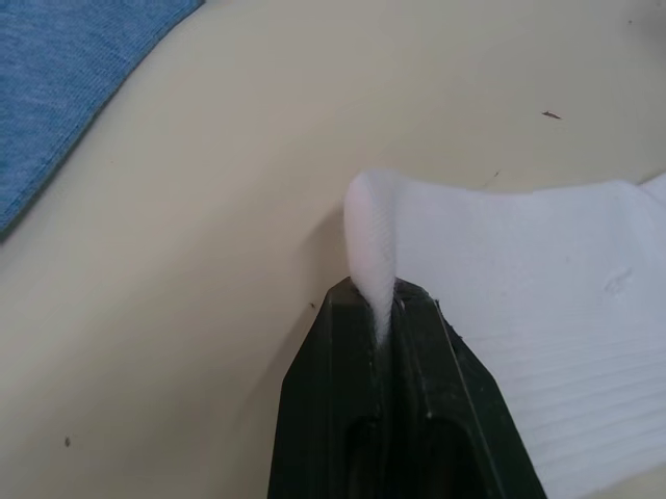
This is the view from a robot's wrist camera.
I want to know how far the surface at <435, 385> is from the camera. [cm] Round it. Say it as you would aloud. six centimetres
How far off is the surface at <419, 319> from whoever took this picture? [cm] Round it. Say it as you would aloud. seven centimetres
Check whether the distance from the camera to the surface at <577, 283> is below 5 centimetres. no
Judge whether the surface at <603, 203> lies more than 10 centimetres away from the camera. yes
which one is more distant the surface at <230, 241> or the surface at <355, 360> the surface at <230, 241>
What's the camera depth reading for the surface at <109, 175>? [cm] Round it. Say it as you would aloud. ten centimetres
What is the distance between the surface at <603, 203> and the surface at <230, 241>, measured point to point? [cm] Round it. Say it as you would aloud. twelve centimetres
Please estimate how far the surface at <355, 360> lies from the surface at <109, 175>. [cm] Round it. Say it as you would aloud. eight centimetres
